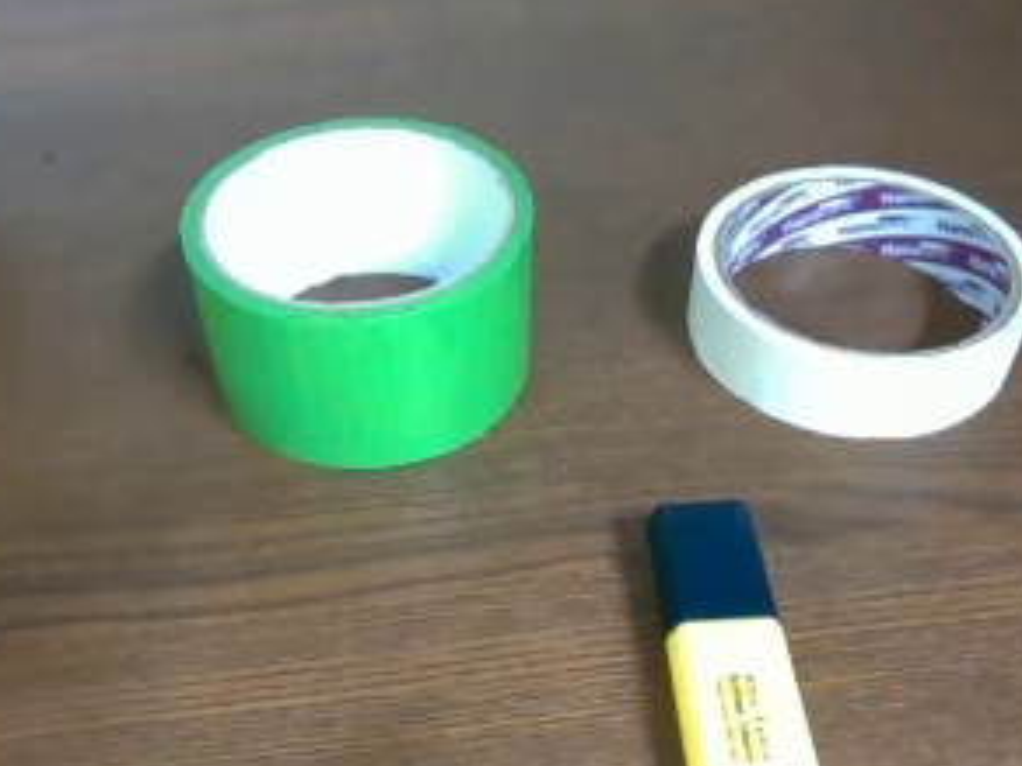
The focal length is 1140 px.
If a sheet were pulled sideways across the picture so it covered the green tape roll near [365, 383] before the white tape roll near [848, 393], which side would it come from, right or left?
Answer: left
Sweeping your gaze from the left side of the picture, which of the white tape roll near [848, 393] or the green tape roll near [365, 383] would you notice later?
Answer: the white tape roll
